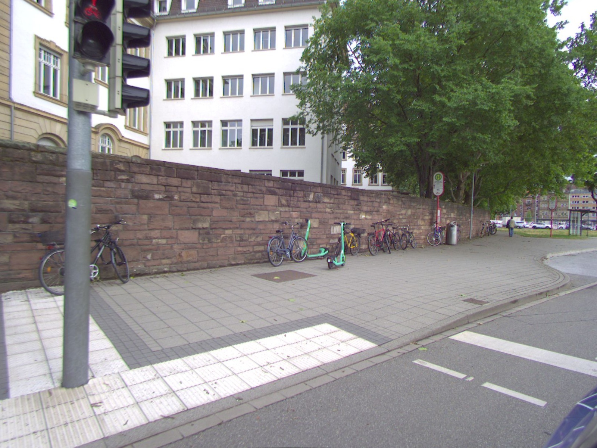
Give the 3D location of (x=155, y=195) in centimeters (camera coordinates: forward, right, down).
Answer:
(742, -289, -55)

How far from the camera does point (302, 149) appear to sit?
25292mm

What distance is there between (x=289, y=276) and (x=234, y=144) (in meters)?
20.1

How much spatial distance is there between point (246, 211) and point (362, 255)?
4755 mm

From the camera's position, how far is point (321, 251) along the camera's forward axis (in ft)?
36.3

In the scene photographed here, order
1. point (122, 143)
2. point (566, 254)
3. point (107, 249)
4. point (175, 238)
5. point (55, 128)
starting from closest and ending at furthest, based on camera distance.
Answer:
point (107, 249), point (175, 238), point (566, 254), point (55, 128), point (122, 143)

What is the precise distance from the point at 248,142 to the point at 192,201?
18800mm

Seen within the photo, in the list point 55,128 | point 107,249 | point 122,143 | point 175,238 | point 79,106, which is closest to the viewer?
point 79,106

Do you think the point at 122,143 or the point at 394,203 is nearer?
the point at 394,203

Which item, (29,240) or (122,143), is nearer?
(29,240)

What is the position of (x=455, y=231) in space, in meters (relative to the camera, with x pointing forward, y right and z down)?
(22.13, 9.31, 0.42)

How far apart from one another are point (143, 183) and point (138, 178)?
5.4 inches

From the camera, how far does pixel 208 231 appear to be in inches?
333

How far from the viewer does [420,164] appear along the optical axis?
23.4 m

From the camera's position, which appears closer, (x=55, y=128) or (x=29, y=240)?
(x=29, y=240)

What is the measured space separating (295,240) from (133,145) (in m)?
20.5

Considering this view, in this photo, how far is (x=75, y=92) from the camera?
9.59ft

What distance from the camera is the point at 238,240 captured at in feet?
29.8

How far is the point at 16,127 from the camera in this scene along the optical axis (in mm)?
17548

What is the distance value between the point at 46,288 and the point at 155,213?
2265 millimetres

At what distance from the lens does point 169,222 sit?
25.1 feet

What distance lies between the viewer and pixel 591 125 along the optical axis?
2131 centimetres

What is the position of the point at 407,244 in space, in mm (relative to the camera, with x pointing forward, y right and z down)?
(16584, 4828, 872)
